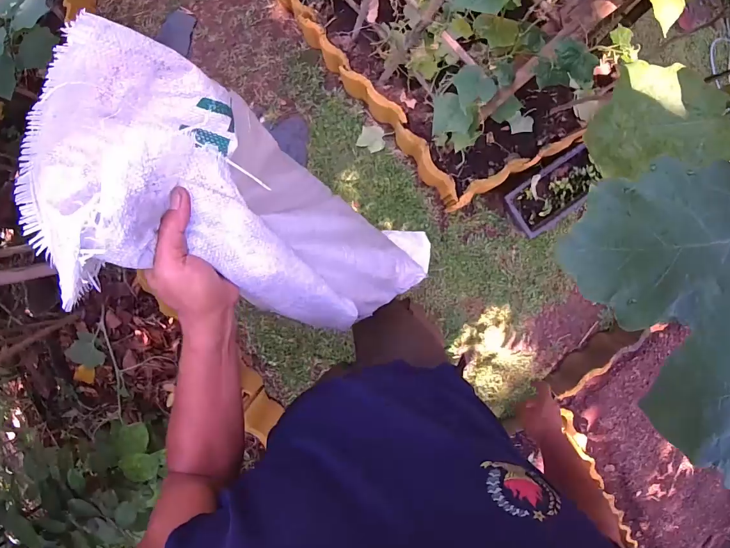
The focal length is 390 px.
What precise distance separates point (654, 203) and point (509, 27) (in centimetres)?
61.9

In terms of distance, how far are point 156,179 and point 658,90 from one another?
0.517 m

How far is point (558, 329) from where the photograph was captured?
1.463 meters

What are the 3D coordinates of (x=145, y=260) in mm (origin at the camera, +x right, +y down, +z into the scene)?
(-165, -7, 263)

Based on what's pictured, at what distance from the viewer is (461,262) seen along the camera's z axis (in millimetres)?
1469

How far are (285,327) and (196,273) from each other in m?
1.233

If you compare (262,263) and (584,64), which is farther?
(584,64)

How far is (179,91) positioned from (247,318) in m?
1.305

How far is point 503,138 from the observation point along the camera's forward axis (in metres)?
1.276

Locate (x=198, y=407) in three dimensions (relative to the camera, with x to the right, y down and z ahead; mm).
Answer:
(-157, 128, 332)

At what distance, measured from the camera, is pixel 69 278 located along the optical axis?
0.223 metres

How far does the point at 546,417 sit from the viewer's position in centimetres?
59.0

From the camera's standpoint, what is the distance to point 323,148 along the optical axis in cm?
144.9

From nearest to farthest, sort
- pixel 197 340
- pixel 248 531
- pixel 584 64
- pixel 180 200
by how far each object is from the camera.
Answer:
pixel 248 531 < pixel 180 200 < pixel 197 340 < pixel 584 64

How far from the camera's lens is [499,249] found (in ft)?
4.779

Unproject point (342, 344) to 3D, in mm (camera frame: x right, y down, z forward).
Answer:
(-87, 267, 1480)

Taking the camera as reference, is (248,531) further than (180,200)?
No

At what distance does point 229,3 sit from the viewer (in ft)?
4.672

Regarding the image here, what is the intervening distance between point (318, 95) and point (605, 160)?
1.246 m

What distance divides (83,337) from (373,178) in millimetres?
1268

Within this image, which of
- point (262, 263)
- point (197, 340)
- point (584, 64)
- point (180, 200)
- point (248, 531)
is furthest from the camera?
point (584, 64)

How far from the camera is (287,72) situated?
55.97 inches

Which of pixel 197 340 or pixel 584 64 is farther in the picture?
pixel 584 64
